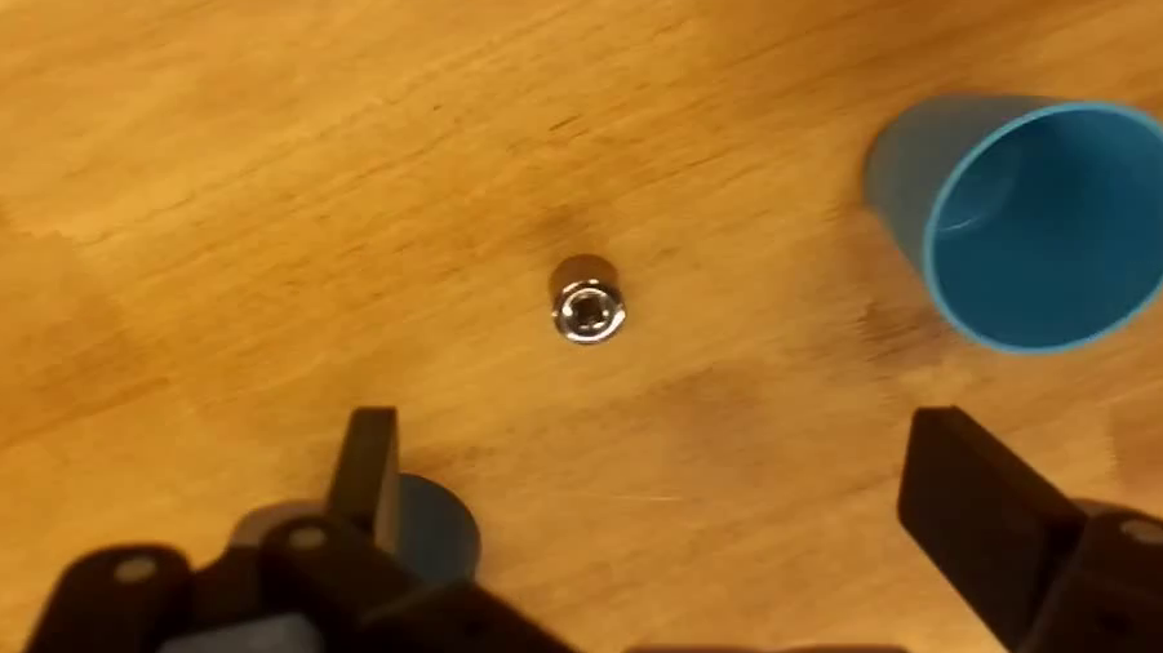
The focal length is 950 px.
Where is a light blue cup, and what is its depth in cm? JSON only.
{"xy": [1028, 189], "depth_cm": 32.8}
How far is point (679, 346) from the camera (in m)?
0.385
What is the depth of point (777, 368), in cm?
38.6
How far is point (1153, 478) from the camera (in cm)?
39.3
